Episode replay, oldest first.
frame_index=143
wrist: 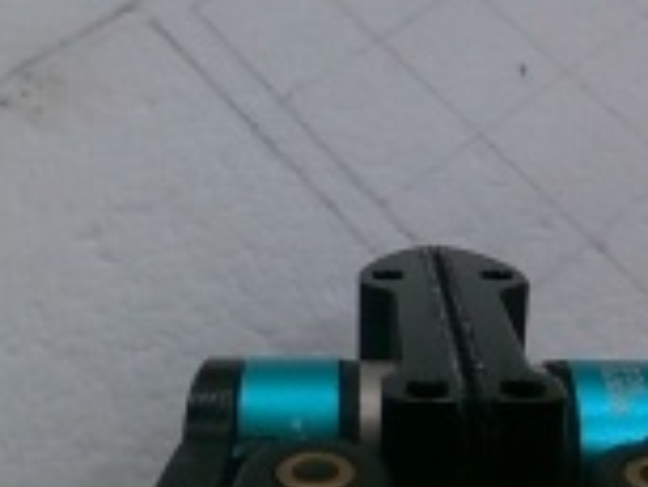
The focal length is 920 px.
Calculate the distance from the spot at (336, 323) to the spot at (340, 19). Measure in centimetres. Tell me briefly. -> Close to 5.4 centimeters.
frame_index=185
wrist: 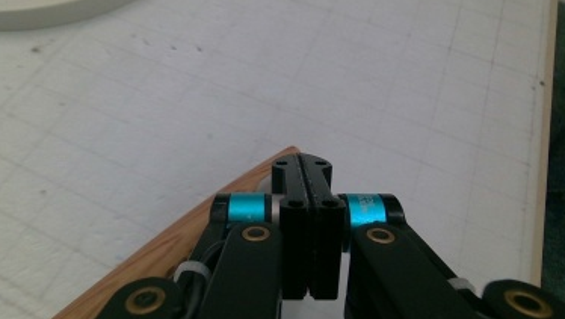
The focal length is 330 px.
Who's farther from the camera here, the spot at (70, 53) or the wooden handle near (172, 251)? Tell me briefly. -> The spot at (70, 53), I'd say.
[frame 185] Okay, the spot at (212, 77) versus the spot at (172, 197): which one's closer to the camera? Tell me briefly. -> The nearer one is the spot at (172, 197).
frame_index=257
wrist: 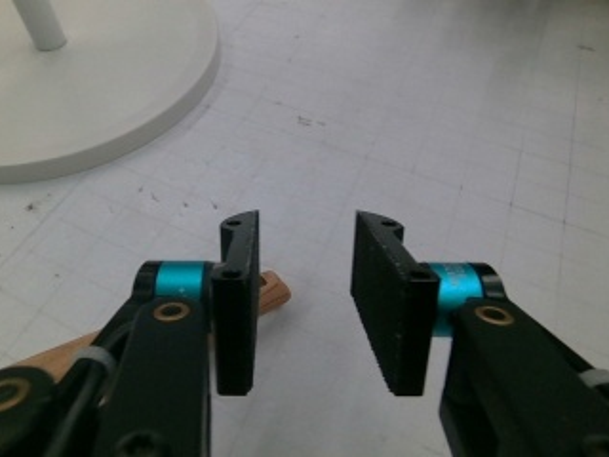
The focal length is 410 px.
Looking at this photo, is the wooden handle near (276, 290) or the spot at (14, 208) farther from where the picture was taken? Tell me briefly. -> It would be the spot at (14, 208).
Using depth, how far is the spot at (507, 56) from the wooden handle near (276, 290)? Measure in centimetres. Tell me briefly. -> About 23.0 centimeters, straight-line.
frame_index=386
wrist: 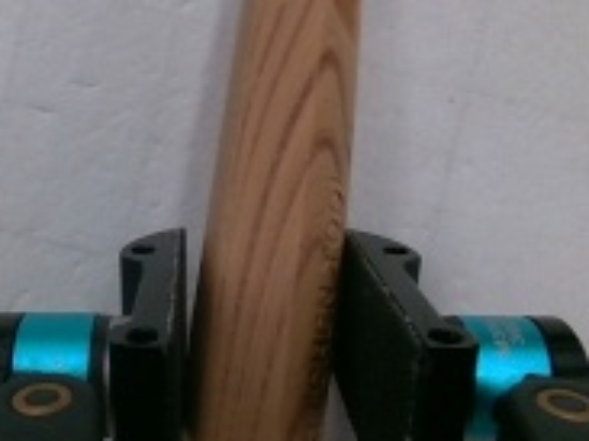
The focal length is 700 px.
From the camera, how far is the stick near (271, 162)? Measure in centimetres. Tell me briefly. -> Roughly 8.7 centimeters from the viewpoint.
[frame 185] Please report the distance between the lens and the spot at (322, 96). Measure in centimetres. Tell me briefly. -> The camera is 16.9 centimeters from the spot at (322, 96).
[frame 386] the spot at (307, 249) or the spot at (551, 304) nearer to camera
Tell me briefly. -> It looks like the spot at (307, 249) is nearer.
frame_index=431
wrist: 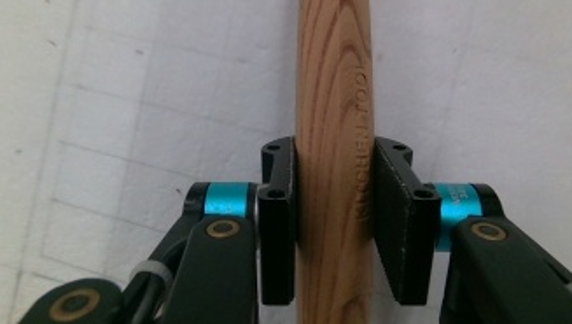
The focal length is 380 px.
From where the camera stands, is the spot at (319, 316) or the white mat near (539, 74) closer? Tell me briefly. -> The spot at (319, 316), by the look of it.
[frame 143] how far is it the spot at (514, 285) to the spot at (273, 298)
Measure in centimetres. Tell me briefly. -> Approximately 4.1 centimeters.
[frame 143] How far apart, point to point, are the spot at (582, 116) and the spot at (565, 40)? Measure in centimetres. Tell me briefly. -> About 1.5 centimeters, straight-line.
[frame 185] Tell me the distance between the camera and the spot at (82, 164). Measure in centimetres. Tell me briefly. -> I'd say 14.2 centimeters.
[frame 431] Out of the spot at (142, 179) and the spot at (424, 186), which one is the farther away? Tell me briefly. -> The spot at (142, 179) is the more distant one.
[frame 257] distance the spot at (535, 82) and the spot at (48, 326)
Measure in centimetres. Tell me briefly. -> I get 29.3 centimeters.
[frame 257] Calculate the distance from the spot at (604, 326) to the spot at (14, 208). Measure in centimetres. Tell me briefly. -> That's roughly 26.1 centimeters.
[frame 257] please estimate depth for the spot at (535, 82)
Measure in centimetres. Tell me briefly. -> It's roughly 26.3 centimeters from the lens.
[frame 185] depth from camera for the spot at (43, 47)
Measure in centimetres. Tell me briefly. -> 17.3 centimeters or so.
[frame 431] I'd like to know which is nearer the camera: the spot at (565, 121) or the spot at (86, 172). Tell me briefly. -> The closer one is the spot at (565, 121).
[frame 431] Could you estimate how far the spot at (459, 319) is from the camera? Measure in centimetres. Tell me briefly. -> That's 6.9 centimeters.
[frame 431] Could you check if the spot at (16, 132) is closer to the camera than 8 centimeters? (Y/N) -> N
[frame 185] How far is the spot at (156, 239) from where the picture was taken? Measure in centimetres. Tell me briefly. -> The depth is 10.4 centimeters.
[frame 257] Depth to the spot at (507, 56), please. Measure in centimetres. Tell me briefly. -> Somewhere near 27.8 centimeters.
